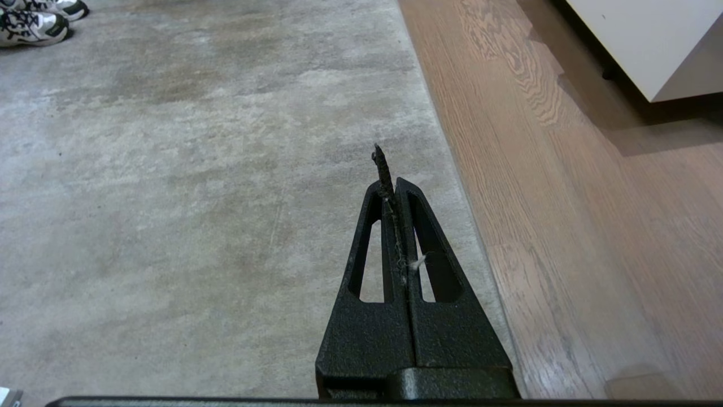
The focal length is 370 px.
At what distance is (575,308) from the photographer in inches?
29.10

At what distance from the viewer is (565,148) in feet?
3.115

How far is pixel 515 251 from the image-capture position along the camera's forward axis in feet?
2.658

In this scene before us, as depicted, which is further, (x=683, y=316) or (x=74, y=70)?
(x=74, y=70)

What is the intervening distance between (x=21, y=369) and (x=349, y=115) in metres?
0.928

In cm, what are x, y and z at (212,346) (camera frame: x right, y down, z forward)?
(-30.2, 27.5, 73.6)

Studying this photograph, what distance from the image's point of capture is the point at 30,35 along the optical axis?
4.218 ft

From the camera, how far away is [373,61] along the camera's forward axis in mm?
1165

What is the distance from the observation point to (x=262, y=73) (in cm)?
116.3

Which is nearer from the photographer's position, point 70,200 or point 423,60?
point 70,200

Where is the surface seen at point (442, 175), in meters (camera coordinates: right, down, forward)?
(0.201, -0.086, 0.917)

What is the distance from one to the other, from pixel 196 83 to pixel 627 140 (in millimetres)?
1253

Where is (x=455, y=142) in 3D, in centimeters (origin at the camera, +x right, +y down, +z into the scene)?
(25.0, -18.2, 98.1)

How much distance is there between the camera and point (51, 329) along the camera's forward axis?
2.530ft

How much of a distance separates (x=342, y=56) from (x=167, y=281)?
0.841m

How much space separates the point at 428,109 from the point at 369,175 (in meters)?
0.321

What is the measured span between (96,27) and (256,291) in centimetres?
127.5

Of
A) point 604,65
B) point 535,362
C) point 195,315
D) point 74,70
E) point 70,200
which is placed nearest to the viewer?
point 535,362

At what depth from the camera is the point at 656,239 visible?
0.803 meters

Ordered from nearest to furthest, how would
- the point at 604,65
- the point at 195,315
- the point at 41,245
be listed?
the point at 195,315 < the point at 41,245 < the point at 604,65

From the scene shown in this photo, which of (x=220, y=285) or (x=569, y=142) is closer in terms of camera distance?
(x=220, y=285)

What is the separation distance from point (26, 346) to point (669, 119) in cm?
163.0

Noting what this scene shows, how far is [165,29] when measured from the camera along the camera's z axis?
132.1 cm
